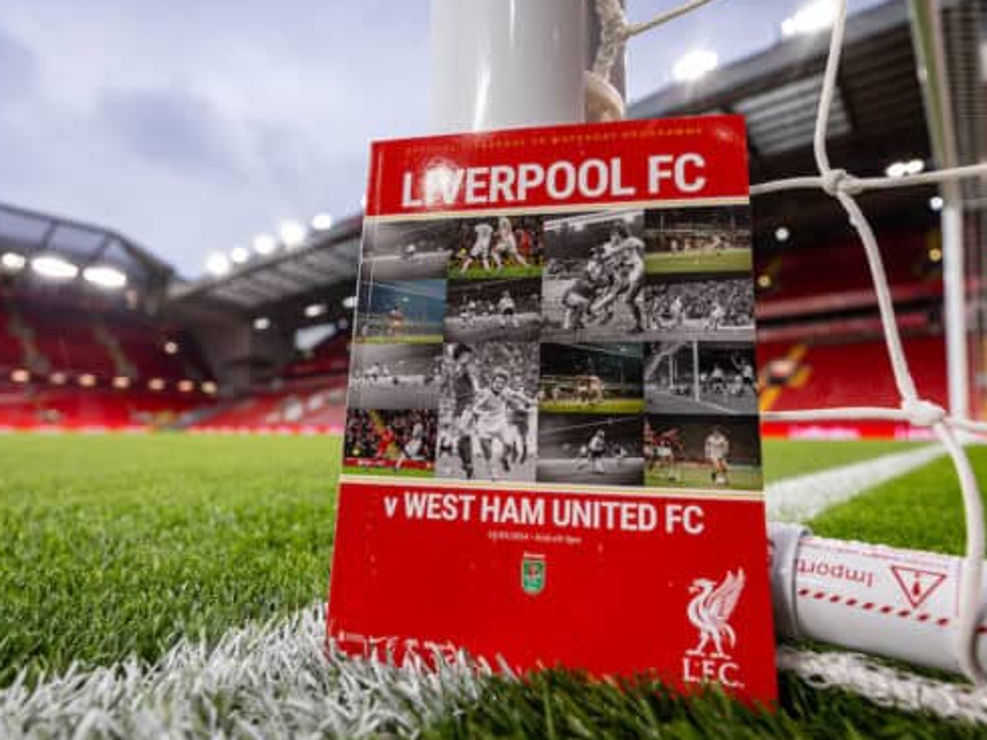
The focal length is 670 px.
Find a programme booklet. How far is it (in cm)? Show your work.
Position in the image: (558, 410)
Opposite edges: (554, 128), (562, 664)
Apparent size = √((562 − 554)² + (664 − 128)²) = 536 px
Physical size ≈ 23.0 cm
Distance from the camera = focal length × physical size ÷ apparent size = 670 × 23.0 ÷ 536 = 28.8 cm
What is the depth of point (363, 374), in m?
0.309
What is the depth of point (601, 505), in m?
0.279
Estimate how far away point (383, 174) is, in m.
0.317
